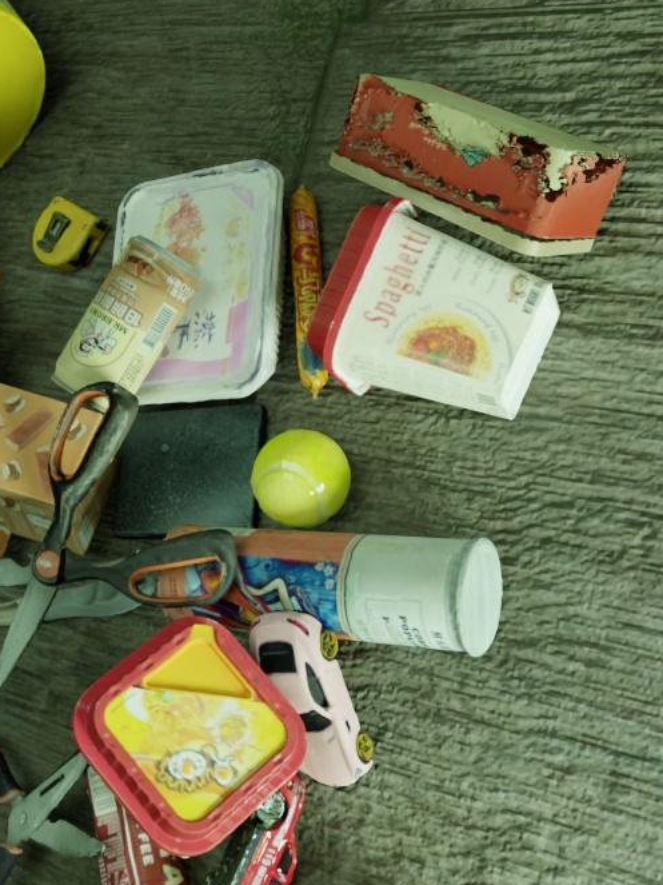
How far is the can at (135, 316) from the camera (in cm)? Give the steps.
Edges: (155, 243), (70, 392)
Real size across the view ≈ 11.8 cm
Apparent size = √((155 − 70)² + (392 − 243)²) = 172 px
Focal length ≈ 1220 px
Depth = focal length × real size ÷ apparent size = 1220 × 11.8 ÷ 172 = 83.7 cm
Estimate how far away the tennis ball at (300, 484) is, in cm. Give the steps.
Edges: (250, 478), (351, 478)
Real size across the view ≈ 6.7 cm
Apparent size = 351 − 250 = 101 px
Depth = focal length × real size ÷ apparent size = 1220 × 6.7 ÷ 101 = 80.9 cm
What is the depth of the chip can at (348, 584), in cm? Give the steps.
Edges: (195, 610), (490, 647)
Real size across the view ≈ 19.0 cm
Apparent size = √((490 − 195)² + (647 − 610)²) = 297 px
Depth = focal length × real size ÷ apparent size = 1220 × 19.0 ÷ 297 = 78.0 cm
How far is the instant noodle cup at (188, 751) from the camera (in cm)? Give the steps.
Edges: (123, 659), (251, 815)
Real size across the view ≈ 12.4 cm
Apparent size = √((251 − 123)² + (815 − 659)²) = 202 px
Depth = focal length × real size ÷ apparent size = 1220 × 12.4 ÷ 202 = 74.9 cm
